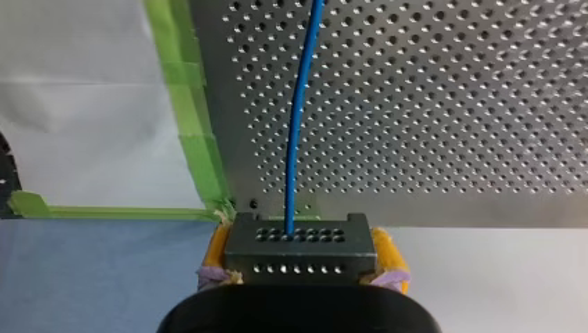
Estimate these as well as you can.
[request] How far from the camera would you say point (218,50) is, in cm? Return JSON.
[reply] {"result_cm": 41.0}
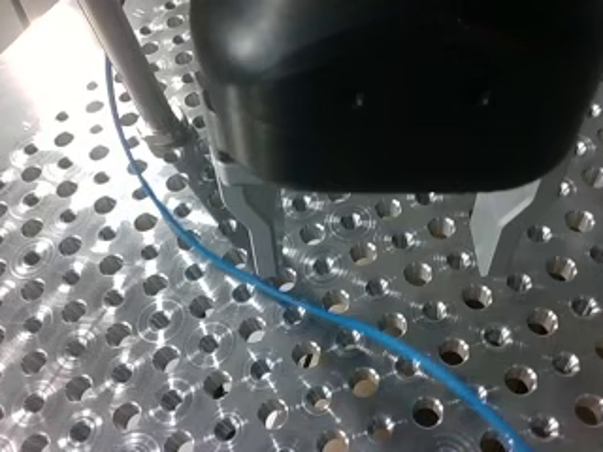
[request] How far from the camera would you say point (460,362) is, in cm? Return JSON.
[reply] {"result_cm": 16.9}
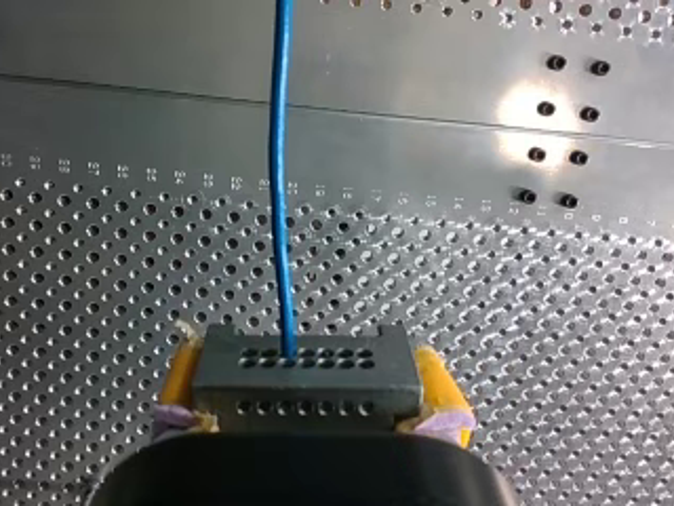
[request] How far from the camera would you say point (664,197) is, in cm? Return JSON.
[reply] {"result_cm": 46.9}
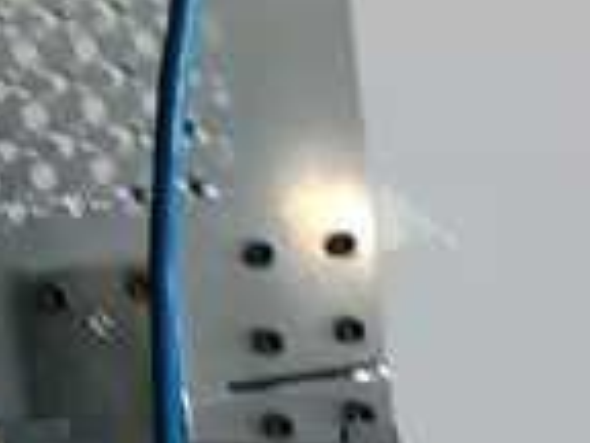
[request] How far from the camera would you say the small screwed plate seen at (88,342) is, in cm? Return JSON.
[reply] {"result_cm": 40.4}
